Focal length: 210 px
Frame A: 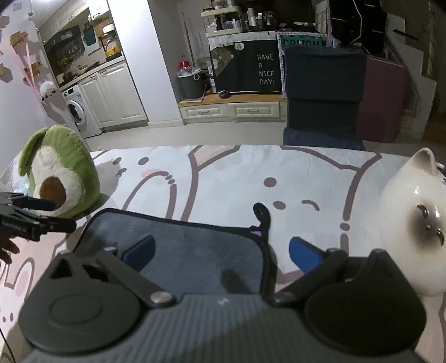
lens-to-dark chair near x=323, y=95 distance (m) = 0.8
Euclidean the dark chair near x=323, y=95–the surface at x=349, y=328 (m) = 1.0
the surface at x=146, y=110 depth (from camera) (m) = 2.1
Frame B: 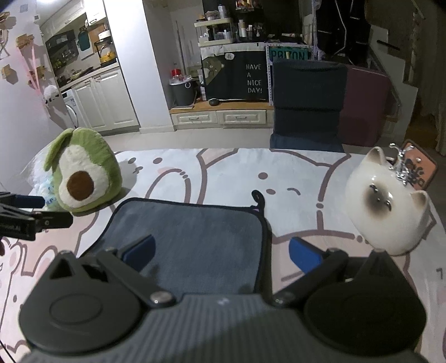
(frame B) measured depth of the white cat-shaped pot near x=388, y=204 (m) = 0.2
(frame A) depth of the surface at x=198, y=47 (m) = 1.9
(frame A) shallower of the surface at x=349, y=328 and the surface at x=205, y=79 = surface at x=349, y=328
